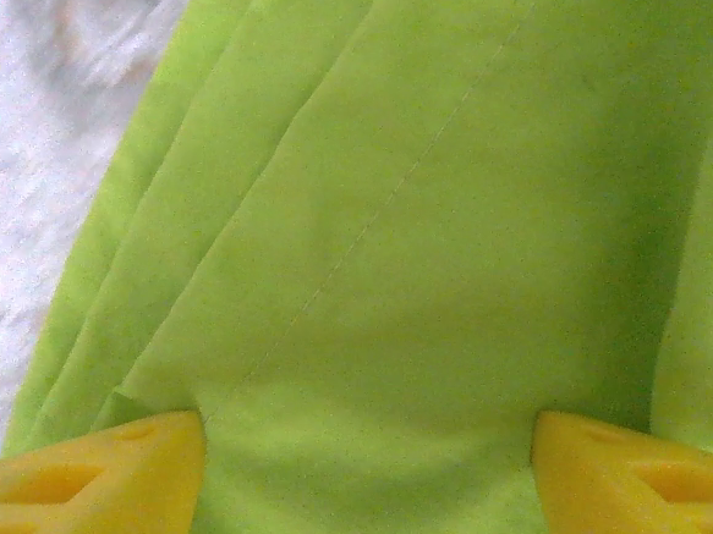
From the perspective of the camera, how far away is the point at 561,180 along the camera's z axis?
0.076 m

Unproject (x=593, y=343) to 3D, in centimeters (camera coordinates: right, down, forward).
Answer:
(4.1, 1.3, 8.3)

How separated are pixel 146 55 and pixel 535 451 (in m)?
0.099

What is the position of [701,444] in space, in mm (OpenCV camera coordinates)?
(60, 31, 83)

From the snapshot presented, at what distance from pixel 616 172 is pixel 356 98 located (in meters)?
0.043

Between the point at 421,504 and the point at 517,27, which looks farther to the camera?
the point at 421,504

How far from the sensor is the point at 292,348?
3.26 inches

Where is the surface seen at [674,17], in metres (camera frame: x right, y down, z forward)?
(0.047, -0.037, 0.069)

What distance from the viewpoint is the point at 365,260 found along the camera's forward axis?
0.259 feet

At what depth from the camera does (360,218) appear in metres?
0.078

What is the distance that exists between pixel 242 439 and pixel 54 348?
41mm

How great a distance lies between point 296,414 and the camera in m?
0.086

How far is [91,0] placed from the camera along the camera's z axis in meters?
0.076

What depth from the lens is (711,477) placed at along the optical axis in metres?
0.066

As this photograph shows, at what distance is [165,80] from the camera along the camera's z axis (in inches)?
3.07

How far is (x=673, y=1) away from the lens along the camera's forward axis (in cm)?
6.8

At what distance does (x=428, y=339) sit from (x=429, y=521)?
0.127ft

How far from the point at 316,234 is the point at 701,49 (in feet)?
0.209

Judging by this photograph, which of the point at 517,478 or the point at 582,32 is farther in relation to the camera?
the point at 517,478

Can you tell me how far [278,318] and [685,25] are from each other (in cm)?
7.7
